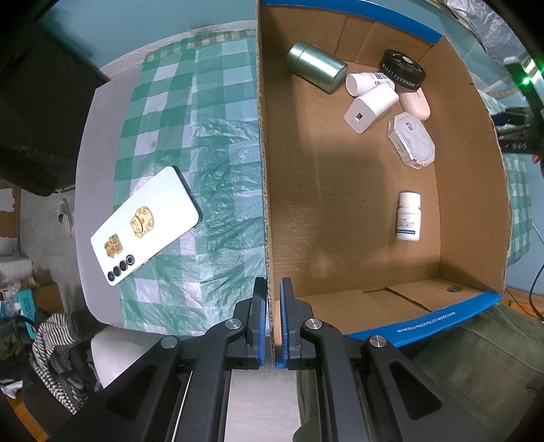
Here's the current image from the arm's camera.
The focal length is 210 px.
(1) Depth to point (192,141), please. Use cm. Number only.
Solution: 20.8
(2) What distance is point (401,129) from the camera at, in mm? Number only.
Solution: 184
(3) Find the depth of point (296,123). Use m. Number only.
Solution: 0.206
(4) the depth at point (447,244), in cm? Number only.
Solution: 19.2
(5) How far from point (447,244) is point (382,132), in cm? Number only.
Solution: 16.2
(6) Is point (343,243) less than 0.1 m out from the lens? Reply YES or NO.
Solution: NO
